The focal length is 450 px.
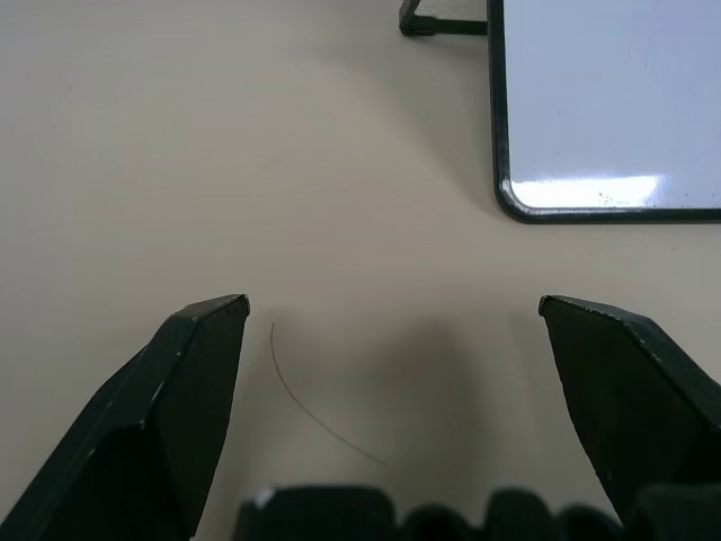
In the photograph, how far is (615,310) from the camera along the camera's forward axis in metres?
0.081

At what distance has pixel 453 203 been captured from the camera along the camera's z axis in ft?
0.429

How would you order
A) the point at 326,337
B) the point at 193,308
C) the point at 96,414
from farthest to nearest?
the point at 326,337
the point at 193,308
the point at 96,414

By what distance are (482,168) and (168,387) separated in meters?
0.108

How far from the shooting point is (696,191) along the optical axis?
0.405ft

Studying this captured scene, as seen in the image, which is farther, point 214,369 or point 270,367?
point 270,367

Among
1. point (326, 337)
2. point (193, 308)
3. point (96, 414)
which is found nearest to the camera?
point (96, 414)

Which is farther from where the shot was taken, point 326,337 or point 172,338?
point 326,337

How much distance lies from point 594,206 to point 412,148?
0.055 meters

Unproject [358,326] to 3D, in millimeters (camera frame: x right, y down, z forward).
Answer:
(0, 14, 114)

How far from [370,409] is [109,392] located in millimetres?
58

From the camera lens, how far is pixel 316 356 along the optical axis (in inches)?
4.36

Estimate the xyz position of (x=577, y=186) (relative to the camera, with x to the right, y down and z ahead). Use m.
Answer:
(0.060, -0.024, 0.123)

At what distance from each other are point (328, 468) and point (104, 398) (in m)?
0.053

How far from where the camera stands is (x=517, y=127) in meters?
0.124

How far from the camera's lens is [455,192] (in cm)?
13.2

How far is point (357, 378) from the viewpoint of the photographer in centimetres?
10.8

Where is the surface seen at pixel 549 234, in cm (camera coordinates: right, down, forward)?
(5.3, -1.1, 12.5)

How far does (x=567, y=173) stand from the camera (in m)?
0.123

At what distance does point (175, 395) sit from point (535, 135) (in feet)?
0.366

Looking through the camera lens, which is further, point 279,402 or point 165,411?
point 279,402

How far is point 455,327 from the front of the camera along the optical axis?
0.112 meters

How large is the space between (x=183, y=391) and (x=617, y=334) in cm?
7.0
